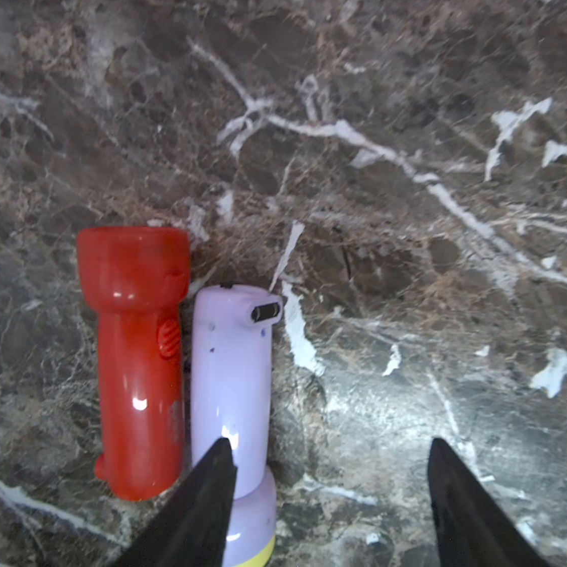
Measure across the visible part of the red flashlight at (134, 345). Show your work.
Actual size ≈ 12.0 cm
Edges: (133, 227), (137, 500)
Size in the image = √((137 − 133)² + (500 − 227)²) = 273 px
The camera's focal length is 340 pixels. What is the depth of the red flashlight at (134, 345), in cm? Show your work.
Distance from the camera = focal length × actual size ÷ size in the image = 340 × 12.0 ÷ 273 = 14.9 cm
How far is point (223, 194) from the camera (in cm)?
17.6
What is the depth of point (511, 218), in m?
0.17
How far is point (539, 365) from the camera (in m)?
0.17
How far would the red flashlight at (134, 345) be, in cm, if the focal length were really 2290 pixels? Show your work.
Distance from the camera = focal length × actual size ÷ size in the image = 2290 × 12.0 ÷ 273 = 100.7 cm
